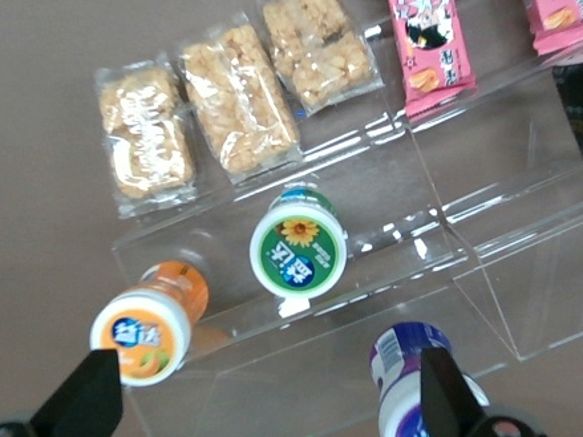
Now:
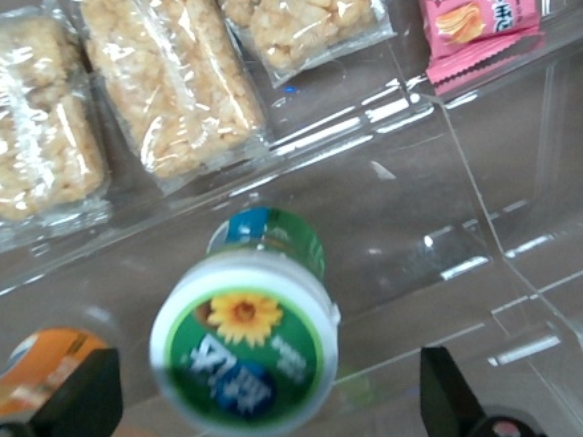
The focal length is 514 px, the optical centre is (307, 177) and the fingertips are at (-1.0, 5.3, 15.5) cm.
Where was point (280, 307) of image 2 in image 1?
[318, 227]
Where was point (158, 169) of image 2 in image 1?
[231, 166]
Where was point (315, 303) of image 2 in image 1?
[336, 227]
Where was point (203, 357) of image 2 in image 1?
[278, 252]
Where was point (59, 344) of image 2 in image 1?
[174, 269]
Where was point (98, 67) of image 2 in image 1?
[193, 100]
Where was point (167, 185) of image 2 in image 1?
[235, 178]
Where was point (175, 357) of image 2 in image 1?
[263, 252]
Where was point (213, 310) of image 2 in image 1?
[284, 227]
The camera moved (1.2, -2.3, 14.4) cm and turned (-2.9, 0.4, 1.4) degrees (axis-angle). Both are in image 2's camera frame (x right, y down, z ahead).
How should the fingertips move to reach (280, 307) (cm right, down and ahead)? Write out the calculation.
Match in image 1: (318, 227)
Lens distortion: small
Without the rotation = (318, 227) rotated by (2.9, -0.4, -1.4) degrees = (315, 201)
Shift in y = 201 - 307 = -106 px
Pixels from centre = 201 - 177 = 24 px
Depth = (focal length × move down - pixels from centre × move ahead) / shift = (514 × (-2.3) - 24 × 14.4) / (-106) = (-1182.2 - 345.6) / (-106) = -1527.8 / (-106) = 14.4 cm
Right of the camera = (x - centre x) × depth / focal length = (280 - 307) × 14.4 / 514 = -0.8 cm
Down from the camera = (y - centre y) × depth / focal length = (307 - 177) × 14.4 / 514 = 3.6 cm
Offset = (right, down, depth) - fingertips = (-0.8, 3.6, 14.4) - (-1.0, 5.3, 15.5) = (0.2, -1.7, -1.1) cm
Would the fingertips close on that exact spot? maybe
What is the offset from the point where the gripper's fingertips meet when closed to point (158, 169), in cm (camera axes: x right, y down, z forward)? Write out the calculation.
Match in image 1: (231, 166)
Lens distortion: small
Without the rotation = (231, 166) rotated by (2.9, -0.4, -1.4) degrees = (227, 142)
Shift in x = 227 - 158 = 69 px
Pixels from centre = 227 - 307 = -80 px
Depth = (focal length × move right - pixels from centre × move ahead) / shift = (514 × 1.2 - (-80) × 14.4) / 69 = (616.8 - (-1152)) / 69 = 1768.8 / 69 = 25.6 cm
Right of the camera = (x - centre x) × depth / focal length = (158 - 307) × 25.6 / 514 = -7.4 cm
Down from the camera = (y - centre y) × depth / focal length = (169 - 177) × 25.6 / 514 = -0.4 cm
Offset = (right, down, depth) - fingertips = (-7.4, -0.4, 25.6) - (-1.0, 5.3, 15.5) = (-6.4, -5.7, 10.1) cm
Would the fingertips close on that exact spot? no
